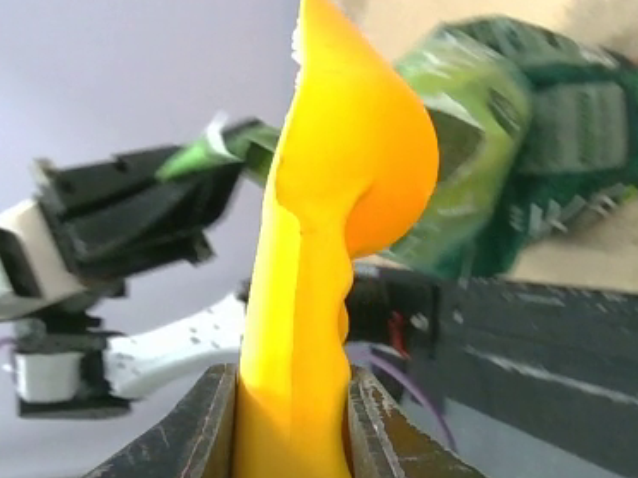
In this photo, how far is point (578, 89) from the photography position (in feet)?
1.214

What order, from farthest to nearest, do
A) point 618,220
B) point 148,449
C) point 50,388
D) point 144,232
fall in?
1. point 50,388
2. point 618,220
3. point 144,232
4. point 148,449

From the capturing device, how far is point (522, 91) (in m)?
0.353

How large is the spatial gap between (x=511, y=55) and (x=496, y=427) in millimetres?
290

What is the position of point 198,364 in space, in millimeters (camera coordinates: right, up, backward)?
(-122, -126, -667)

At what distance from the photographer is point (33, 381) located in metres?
0.624

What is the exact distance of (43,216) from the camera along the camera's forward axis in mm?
379

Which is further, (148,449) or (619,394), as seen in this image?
(619,394)

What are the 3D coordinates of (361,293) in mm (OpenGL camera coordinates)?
(41, -56, -673)

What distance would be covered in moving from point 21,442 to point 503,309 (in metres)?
0.642

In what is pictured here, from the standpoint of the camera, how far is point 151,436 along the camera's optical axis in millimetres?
99

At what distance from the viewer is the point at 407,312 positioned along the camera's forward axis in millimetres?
661

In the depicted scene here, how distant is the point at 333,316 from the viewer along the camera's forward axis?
14.2cm

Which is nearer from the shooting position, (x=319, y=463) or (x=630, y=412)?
(x=319, y=463)

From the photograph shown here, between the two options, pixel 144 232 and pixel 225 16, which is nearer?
pixel 144 232

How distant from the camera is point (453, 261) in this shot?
15.77 inches

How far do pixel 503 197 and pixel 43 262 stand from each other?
0.258 metres

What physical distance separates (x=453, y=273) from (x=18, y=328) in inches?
12.55

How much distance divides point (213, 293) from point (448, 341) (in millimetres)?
423

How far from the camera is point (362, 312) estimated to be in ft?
2.176

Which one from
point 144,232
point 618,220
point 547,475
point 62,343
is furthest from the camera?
point 62,343

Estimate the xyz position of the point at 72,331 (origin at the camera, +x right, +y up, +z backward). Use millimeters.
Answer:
(-184, -69, -493)

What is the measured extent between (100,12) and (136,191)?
575 mm
